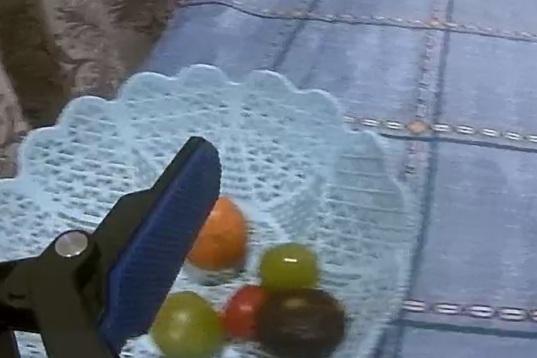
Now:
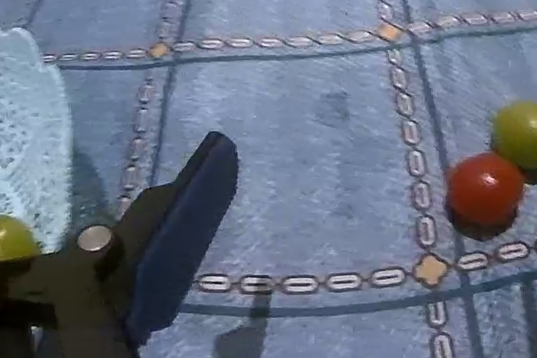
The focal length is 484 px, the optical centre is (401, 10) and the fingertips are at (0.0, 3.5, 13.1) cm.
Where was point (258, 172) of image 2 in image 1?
[512, 234]
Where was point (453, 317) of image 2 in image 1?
out of view
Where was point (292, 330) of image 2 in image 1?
[535, 347]
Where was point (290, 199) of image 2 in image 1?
out of view
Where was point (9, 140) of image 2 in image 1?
[277, 178]
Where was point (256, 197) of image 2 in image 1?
[512, 252]
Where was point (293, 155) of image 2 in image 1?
out of view
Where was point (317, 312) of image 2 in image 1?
out of view
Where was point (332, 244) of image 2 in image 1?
out of view
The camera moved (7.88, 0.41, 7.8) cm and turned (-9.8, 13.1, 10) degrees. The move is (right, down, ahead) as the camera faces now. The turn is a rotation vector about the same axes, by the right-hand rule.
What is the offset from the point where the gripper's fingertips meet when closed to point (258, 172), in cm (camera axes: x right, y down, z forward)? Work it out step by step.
Same point in image 1: (512, 234)
Lens distortion: too large to triangulate
Depth ≈ 18.9 cm
Right of the camera ≈ -6.0 cm
Down from the camera ≈ 6.8 cm
Offset = (right, down, depth) - fingertips = (-6.0, 6.8, 18.9) - (0.0, 3.5, 13.1) = (-6.0, 3.3, 5.8) cm
Between the fingers? no
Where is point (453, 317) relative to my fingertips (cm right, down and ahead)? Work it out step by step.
Same point in image 1: out of view, so can't triangulate
Depth ≈ 14.3 cm
Right of the camera ≈ 1.8 cm
Down from the camera ≈ 10.7 cm
Offset = (right, down, depth) - fingertips = (1.8, 10.7, 14.3) - (0.0, 3.5, 13.1) = (1.8, 7.2, 1.2) cm
Between the fingers? no
